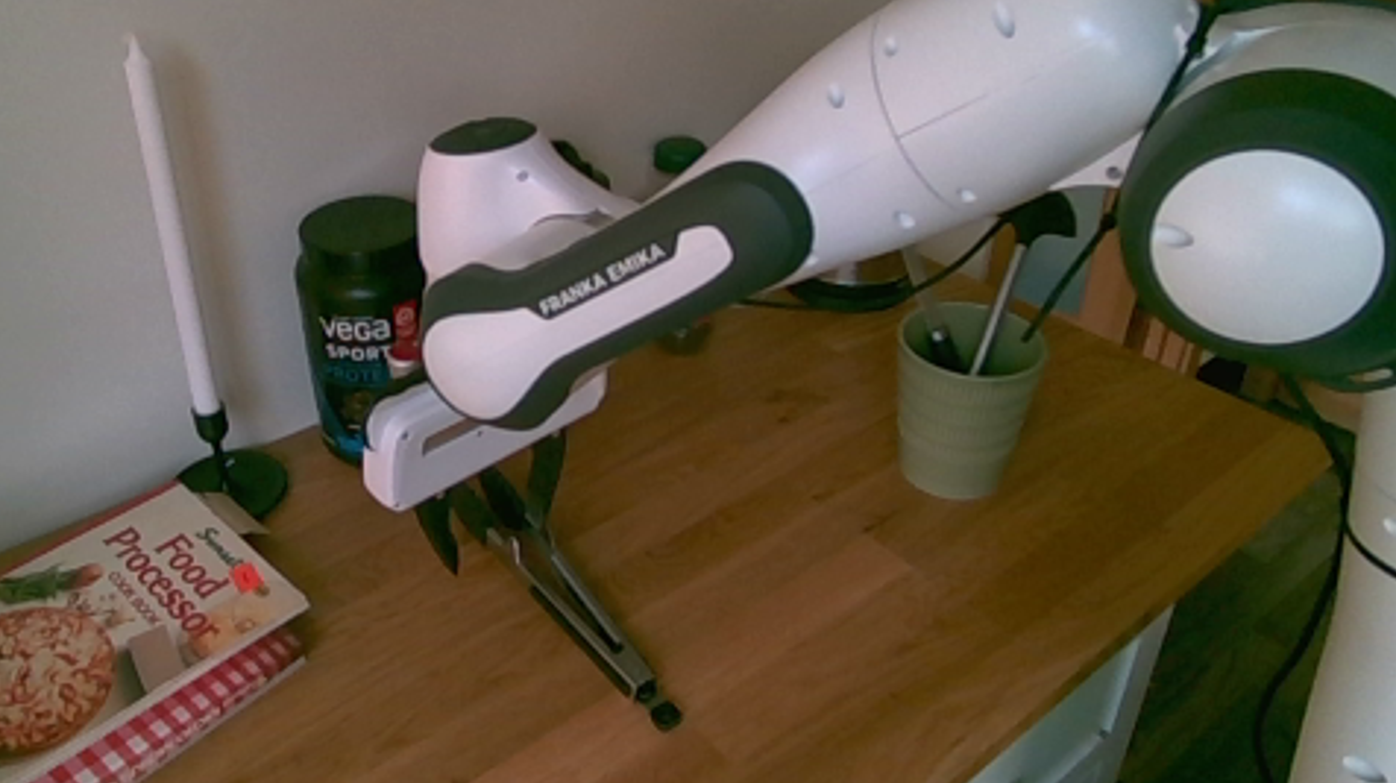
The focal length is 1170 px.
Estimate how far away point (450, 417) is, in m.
0.803
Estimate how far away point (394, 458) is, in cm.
78.5
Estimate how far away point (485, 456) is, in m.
0.844
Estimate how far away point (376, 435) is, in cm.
78.5
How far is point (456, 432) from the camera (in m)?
0.818
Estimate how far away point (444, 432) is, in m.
0.810
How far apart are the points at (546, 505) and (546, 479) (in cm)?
2.7
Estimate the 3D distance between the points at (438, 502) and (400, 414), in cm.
9.2
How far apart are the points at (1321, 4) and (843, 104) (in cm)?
19.1
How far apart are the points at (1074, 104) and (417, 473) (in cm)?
49.6
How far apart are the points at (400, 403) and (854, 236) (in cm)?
36.0
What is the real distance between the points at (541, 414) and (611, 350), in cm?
7.1
